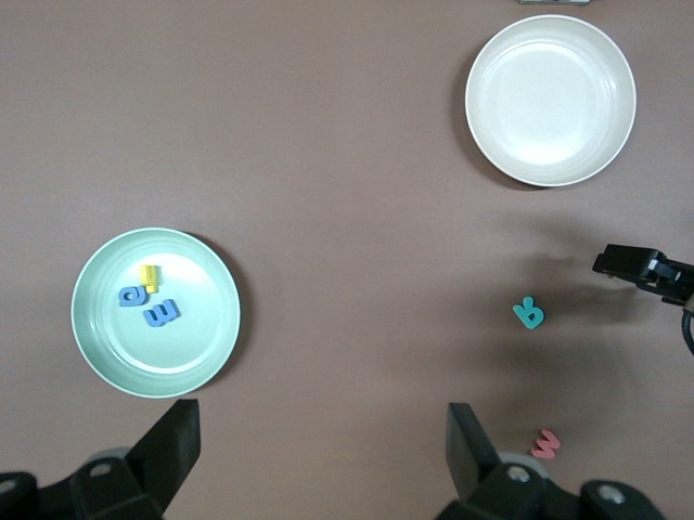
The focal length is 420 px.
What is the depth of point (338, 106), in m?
0.509
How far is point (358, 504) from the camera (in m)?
0.516
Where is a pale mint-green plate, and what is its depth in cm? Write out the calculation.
Position in the image: (167, 360)
Edges: (156, 228), (156, 397)
Apparent span = 397 - 228 = 169 px
Actual span ≈ 19.9 cm
Depth = focal length × actual span / apparent span = 420 × 19.9 / 169 = 49.5 cm
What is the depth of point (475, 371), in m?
0.514
